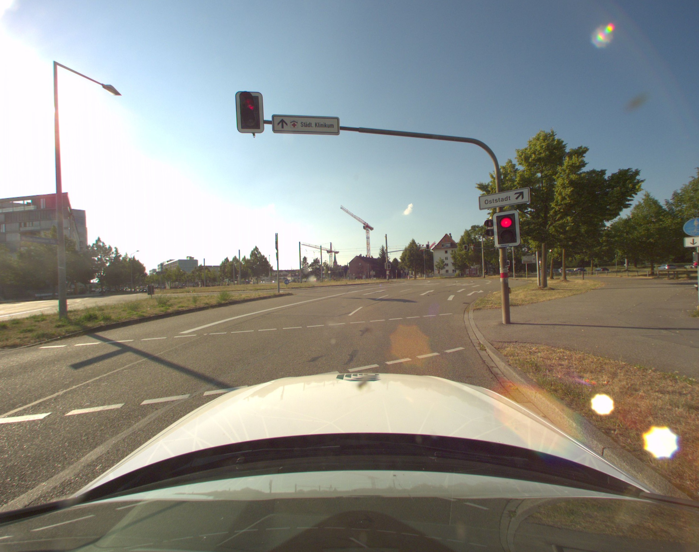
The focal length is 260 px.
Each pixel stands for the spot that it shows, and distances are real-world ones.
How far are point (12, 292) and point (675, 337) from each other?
337 ft

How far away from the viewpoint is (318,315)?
33.5ft

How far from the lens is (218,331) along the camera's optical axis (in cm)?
750

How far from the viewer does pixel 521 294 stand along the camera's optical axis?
1440cm

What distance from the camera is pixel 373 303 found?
1398 cm

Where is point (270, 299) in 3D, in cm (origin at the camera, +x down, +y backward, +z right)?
(171, -1830, -585)

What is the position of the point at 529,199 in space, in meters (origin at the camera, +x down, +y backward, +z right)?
(-2.01, -7.09, 4.75)

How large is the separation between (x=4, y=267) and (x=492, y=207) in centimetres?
6492

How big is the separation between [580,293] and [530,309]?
6.98m

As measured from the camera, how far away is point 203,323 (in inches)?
351

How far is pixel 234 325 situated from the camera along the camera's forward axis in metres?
8.51

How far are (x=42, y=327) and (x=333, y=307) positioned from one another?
997cm

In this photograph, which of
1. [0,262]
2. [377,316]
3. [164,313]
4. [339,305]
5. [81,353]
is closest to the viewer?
[81,353]

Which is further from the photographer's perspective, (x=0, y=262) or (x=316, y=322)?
(x=0, y=262)

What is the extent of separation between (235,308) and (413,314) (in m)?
9.16

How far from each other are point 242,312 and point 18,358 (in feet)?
21.6

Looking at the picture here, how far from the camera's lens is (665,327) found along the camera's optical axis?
19.4ft

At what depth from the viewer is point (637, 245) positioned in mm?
27583

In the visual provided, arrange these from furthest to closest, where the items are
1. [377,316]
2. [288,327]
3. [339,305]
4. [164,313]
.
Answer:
[339,305]
[164,313]
[377,316]
[288,327]

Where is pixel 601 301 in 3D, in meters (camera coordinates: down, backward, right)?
(1.06, -10.41, 9.85)

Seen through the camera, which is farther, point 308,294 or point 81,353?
point 308,294

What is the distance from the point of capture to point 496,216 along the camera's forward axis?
16.7m

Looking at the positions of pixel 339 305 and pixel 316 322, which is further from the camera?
pixel 339 305
